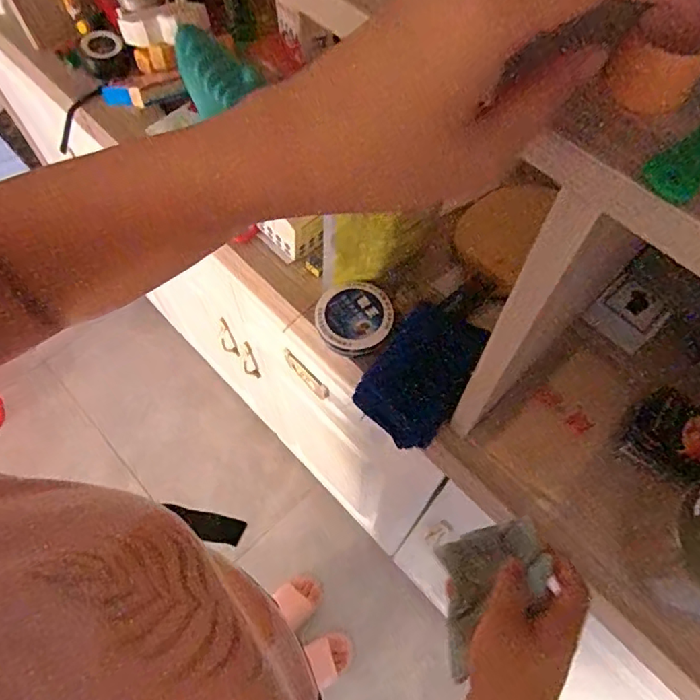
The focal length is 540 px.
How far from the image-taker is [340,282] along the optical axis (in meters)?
0.519

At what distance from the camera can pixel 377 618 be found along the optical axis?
126.6cm

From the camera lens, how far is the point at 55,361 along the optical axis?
1563mm

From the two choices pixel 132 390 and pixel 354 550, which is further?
pixel 132 390

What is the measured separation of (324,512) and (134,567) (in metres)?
1.239

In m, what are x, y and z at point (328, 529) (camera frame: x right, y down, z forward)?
(-0.057, 0.466, 1.392)

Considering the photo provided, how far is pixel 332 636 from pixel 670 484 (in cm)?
99.4

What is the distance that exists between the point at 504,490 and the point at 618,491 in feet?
0.313

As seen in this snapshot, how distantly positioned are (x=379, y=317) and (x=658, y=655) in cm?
37.1

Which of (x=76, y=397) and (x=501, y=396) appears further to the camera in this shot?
(x=76, y=397)

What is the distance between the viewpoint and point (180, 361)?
5.165ft

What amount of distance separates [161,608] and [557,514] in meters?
0.355

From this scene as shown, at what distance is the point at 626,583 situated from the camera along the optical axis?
0.435 meters

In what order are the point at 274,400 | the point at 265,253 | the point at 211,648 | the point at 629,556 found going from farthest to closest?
the point at 274,400, the point at 265,253, the point at 629,556, the point at 211,648

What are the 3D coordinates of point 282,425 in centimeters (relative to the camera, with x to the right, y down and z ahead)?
(-15.3, 17.1, 121.2)

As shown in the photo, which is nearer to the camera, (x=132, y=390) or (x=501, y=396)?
(x=501, y=396)

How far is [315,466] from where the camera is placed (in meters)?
1.211

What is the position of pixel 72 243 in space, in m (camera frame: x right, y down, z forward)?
(-0.132, -0.051, 0.254)

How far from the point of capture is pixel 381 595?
128.9cm

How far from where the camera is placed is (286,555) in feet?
4.549

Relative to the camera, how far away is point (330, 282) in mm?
515

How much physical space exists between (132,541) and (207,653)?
0.183 feet

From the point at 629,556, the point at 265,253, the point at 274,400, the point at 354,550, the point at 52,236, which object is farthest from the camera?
the point at 354,550
